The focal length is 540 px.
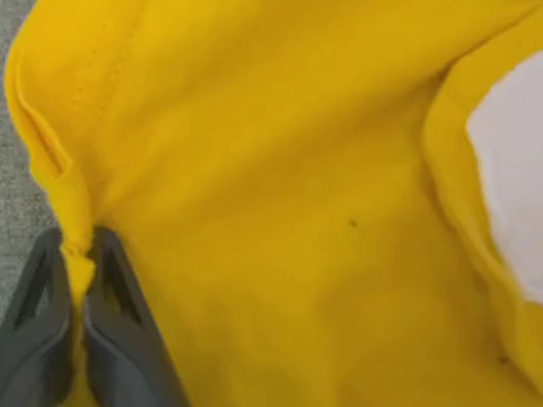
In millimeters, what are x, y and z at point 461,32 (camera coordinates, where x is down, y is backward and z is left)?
(-33, -117, -36)

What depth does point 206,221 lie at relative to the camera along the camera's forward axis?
101mm

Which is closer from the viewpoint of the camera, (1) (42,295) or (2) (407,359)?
(1) (42,295)

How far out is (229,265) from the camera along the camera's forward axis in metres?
0.101

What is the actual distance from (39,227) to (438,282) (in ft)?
0.243

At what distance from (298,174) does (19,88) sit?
55mm

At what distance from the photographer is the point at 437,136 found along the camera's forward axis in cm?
11.6

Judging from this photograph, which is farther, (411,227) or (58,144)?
(411,227)

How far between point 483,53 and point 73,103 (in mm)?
79

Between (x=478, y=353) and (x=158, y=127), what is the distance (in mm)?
71

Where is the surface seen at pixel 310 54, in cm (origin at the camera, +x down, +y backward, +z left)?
(-2.9, -11.0, -0.7)

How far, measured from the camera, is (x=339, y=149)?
0.369ft

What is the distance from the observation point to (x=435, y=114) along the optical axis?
4.61 inches

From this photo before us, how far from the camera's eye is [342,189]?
11.1cm

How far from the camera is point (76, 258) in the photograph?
8.2 cm

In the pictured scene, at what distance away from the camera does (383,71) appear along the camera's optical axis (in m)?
0.113

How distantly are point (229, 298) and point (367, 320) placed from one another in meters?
0.025

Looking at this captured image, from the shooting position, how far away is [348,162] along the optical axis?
113 millimetres

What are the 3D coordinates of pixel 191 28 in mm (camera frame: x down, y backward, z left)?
(-33, -101, 14)
